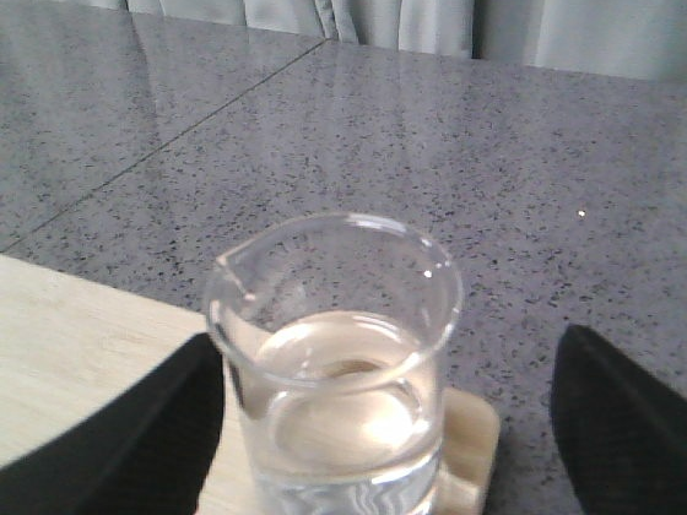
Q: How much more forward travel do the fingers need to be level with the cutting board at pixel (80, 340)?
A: Around 0.059 m
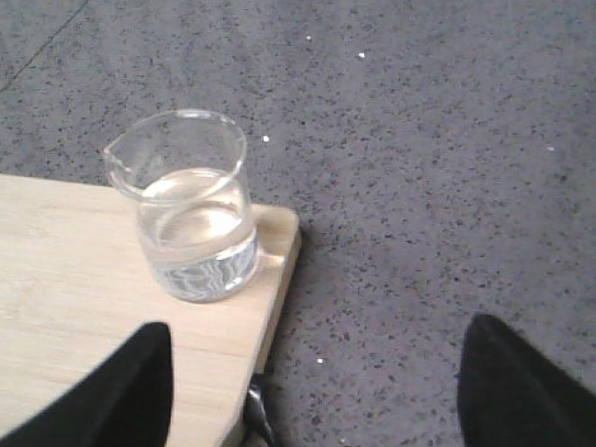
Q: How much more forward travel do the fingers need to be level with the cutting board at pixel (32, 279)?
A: Around 0.129 m
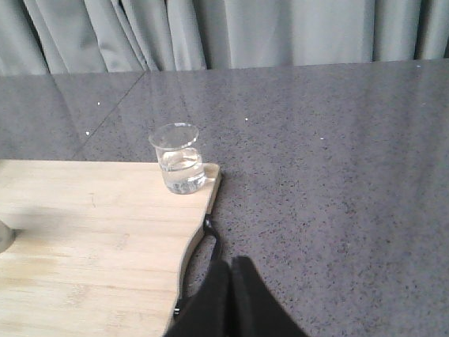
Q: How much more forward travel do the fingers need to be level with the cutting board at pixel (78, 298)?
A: Around 0.160 m
